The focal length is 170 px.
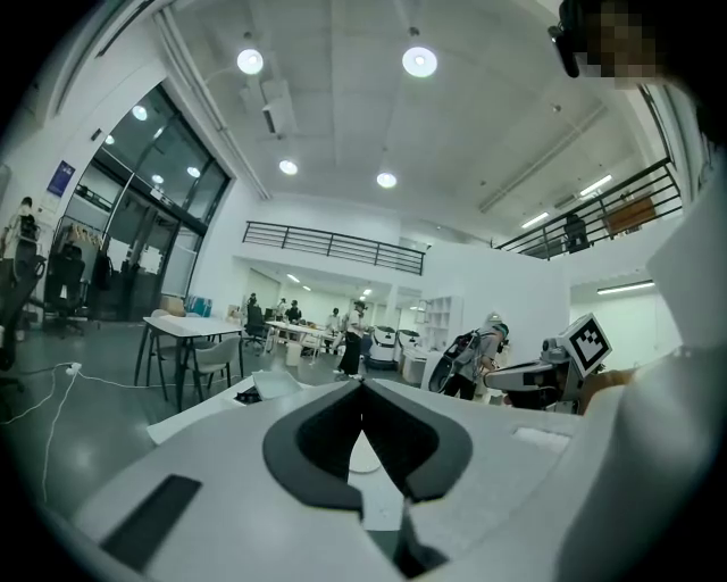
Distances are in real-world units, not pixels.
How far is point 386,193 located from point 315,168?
2.49 meters

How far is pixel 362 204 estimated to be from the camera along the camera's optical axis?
5.63m

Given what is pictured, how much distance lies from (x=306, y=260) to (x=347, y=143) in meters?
3.65

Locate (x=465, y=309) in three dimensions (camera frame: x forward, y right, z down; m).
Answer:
(2.917, 1.914, 0.325)

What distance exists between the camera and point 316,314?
20.346 feet

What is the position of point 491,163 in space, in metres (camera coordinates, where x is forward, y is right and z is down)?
(3.439, 3.587, -3.601)

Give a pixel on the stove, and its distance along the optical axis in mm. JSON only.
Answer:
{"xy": [248, 393], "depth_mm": 506}

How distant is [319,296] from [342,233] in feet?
8.11

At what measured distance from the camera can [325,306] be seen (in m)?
6.29

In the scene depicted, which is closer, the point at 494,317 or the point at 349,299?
the point at 494,317

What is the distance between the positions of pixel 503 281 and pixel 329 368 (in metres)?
3.58

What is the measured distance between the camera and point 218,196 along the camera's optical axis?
3.88m

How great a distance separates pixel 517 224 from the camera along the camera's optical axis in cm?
500.8

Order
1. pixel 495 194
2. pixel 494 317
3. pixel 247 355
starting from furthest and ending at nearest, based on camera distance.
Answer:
1. pixel 495 194
2. pixel 247 355
3. pixel 494 317

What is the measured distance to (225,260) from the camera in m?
4.50

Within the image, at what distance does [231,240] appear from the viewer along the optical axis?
15.033 feet

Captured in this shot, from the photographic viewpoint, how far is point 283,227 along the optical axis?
207.08 inches

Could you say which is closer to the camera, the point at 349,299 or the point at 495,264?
the point at 495,264
